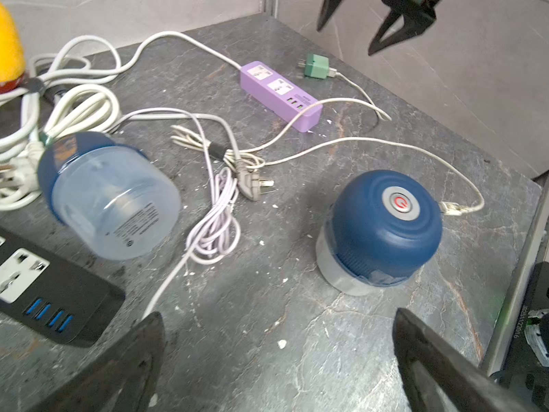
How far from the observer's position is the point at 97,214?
18.0 centimetres

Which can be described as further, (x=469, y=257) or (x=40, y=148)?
(x=469, y=257)

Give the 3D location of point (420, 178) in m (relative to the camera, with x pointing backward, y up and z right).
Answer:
(-0.356, 0.041, 0.229)

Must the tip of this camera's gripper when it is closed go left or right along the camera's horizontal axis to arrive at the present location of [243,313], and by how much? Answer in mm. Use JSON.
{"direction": "left", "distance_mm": 32}

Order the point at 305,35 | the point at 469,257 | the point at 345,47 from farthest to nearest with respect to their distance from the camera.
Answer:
the point at 305,35 > the point at 345,47 > the point at 469,257

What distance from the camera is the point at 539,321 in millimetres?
241

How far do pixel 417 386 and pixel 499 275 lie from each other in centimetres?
30.8

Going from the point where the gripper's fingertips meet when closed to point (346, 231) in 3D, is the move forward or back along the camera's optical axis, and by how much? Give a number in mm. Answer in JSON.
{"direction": "forward", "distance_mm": 90}

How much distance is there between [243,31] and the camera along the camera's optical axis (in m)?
0.533

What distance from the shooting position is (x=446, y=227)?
1.029 ft

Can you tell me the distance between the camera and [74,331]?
7.28 inches

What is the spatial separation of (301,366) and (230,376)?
63mm

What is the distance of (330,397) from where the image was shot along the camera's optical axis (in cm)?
20.6

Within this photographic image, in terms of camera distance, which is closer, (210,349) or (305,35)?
(210,349)

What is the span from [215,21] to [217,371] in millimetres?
685

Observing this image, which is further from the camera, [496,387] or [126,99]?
[126,99]

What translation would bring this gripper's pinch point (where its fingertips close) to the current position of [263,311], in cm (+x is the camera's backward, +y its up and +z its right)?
(-13.7, -5.2, -1.3)

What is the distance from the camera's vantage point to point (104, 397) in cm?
6.7

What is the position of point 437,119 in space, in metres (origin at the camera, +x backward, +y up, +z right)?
(-0.488, 0.177, 0.356)

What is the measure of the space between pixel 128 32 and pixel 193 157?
363mm

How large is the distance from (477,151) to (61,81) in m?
0.686

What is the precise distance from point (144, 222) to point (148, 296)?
0.072 metres

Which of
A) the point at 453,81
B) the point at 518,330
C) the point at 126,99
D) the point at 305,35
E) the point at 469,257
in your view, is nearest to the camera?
the point at 518,330

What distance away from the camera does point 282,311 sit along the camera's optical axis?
23.6 centimetres

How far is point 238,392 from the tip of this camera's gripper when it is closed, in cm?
14.8

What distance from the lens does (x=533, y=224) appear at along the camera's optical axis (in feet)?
1.097

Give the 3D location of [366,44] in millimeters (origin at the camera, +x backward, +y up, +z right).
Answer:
(-514, 348, 213)
